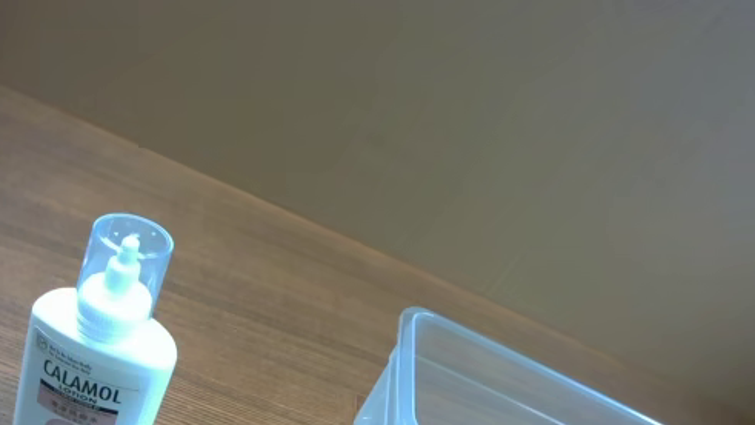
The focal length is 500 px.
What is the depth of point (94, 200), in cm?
45.0
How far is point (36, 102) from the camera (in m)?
0.56
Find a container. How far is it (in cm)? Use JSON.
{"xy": [474, 418], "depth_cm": 36.6}
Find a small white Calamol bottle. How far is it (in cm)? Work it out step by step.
Pixel: (100, 353)
Edges: (31, 318), (171, 371)
Apparent size = sqrt((171 - 31)**2 + (371 - 318)**2) = 150 px
Physical size ~ 5.8 cm
Distance from the camera = focal length * physical size / apparent size = 500 * 5.8 / 150 = 19.3 cm
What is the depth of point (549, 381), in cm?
34.5
